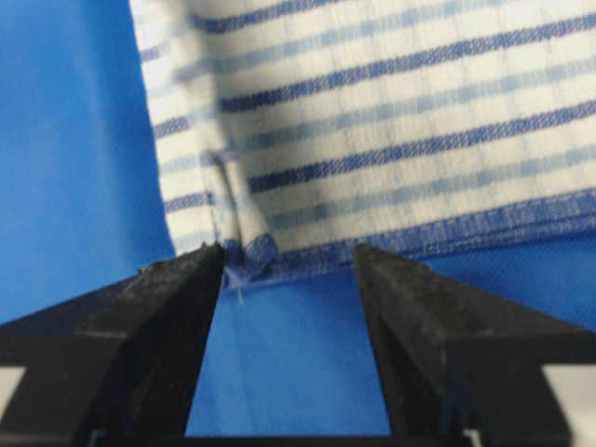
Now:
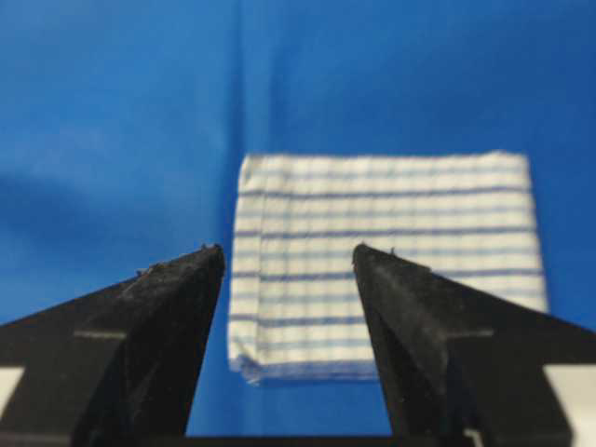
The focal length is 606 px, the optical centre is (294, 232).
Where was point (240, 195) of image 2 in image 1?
out of view
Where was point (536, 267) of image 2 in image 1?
out of view
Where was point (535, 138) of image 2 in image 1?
out of view
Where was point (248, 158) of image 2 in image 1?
out of view
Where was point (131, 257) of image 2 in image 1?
out of view
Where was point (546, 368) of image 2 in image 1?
on the gripper
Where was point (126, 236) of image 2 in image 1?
out of view
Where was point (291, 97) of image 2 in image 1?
out of view
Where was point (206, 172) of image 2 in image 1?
out of view
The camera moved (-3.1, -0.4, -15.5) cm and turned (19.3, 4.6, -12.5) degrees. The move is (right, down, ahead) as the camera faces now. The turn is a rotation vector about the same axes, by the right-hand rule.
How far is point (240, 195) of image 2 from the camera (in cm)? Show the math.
In image 1: out of view, so can't triangulate
Estimated depth ~ 37.5 cm
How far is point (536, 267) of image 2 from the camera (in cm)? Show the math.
In image 1: out of view, so can't triangulate
Estimated depth ~ 34.7 cm
